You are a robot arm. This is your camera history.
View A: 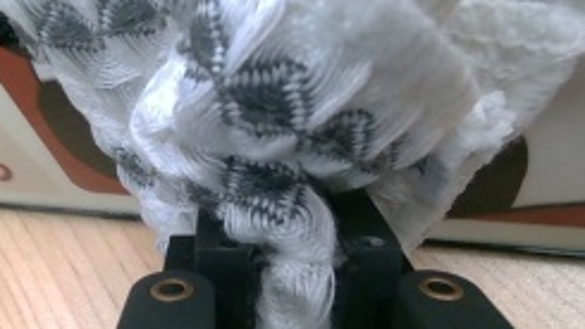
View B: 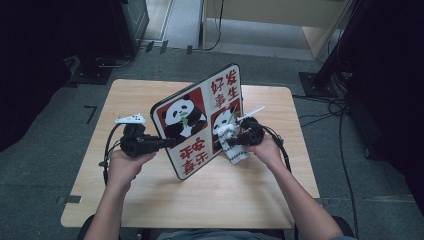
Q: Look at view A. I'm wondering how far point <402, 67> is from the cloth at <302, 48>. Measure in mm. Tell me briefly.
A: About 14mm, straight-line.
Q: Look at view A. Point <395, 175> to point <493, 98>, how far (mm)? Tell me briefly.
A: Straight line: 20mm.
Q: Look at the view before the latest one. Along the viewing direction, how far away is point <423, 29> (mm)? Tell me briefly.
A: Looks like 68mm.
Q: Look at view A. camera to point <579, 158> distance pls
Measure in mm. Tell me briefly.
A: Its depth is about 103mm.
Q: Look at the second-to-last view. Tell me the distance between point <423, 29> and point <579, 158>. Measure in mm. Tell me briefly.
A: It's about 53mm.
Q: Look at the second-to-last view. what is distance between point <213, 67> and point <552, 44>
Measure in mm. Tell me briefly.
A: It comes to 44mm.
